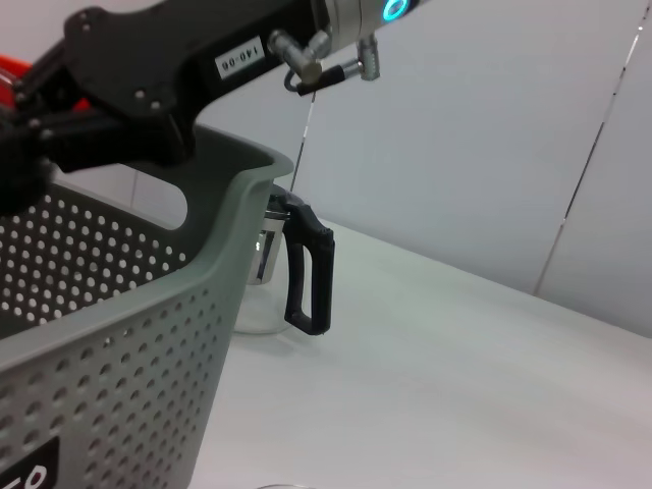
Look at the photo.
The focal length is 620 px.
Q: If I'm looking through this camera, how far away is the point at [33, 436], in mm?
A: 188 millimetres.
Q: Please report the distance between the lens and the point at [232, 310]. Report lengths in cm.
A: 30.2 centimetres.
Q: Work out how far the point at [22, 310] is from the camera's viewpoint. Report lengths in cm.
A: 40.3 centimetres.
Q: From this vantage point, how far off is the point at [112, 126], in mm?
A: 250 millimetres.
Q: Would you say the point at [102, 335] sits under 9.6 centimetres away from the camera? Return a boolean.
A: False
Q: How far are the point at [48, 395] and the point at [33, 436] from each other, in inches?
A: 0.5 inches.
